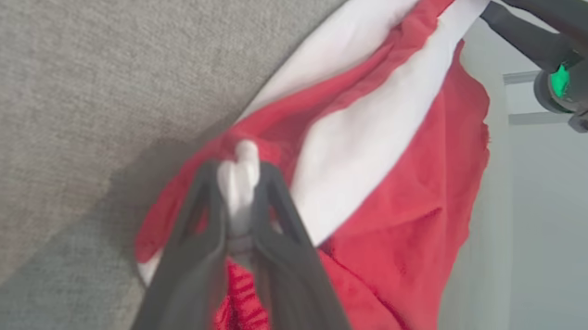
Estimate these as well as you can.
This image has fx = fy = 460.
The distance between the lens and the spot at pixel (566, 24) is 0.270 metres.
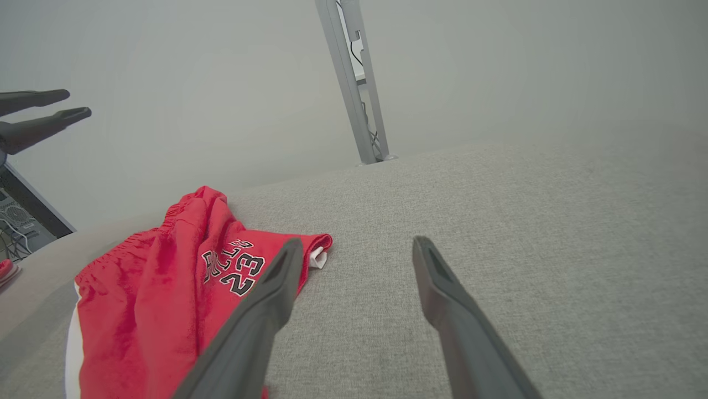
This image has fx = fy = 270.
The distance between the lens and the spot at pixel (430, 205) is 0.243 metres.
